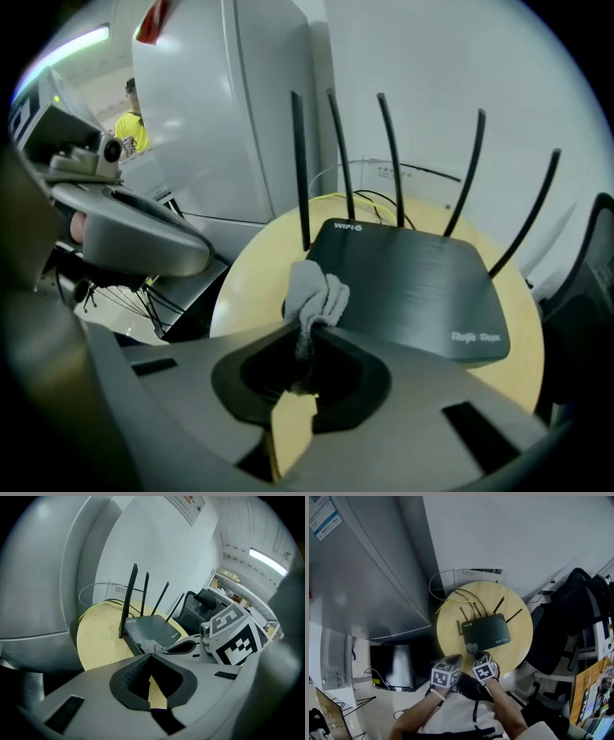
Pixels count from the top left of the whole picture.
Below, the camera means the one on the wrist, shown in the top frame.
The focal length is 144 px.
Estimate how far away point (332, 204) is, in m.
0.359
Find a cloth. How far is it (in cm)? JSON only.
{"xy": [315, 293], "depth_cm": 12.2}
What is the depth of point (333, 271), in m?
0.154
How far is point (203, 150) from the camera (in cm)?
28.4
